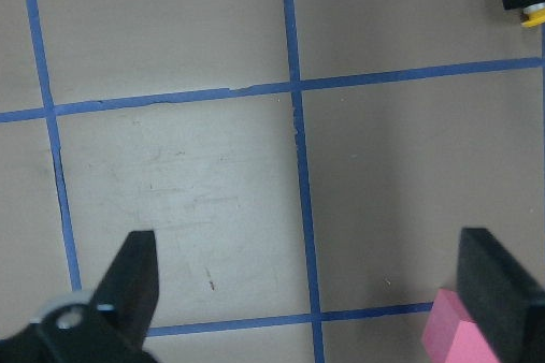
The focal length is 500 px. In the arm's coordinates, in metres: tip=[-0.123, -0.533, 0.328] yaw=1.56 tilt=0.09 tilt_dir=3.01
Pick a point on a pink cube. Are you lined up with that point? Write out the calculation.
Pink cube: pixel (457, 347)
Going straight down, the gripper lands at: (287, 118)
Gap right in the picture ≈ 0.146 m
Gap up in the picture ≈ -0.198 m
Picture right, in the arm's axes = (cos(yaw), sin(yaw)) = (cos(1.56), sin(1.56)) = (0.011, 1.000)
Picture up, in the arm's axes = (-sin(yaw), cos(yaw)) = (-1.000, 0.011)
Move = gap right · picture right + gap up · picture up = 0.146 · (0.011, 1.000) + (-0.198) · (-1.000, 0.011) = (0.200, 0.144) m
New position = tip + move = (-0.123, -0.533) + (0.200, 0.144) = (0.077, -0.389) m
Distance to move = √(0.200² + 0.144²) = 0.246 m
Lined up (within 0.02 m)? 0.246 ≥ 0.02, so no
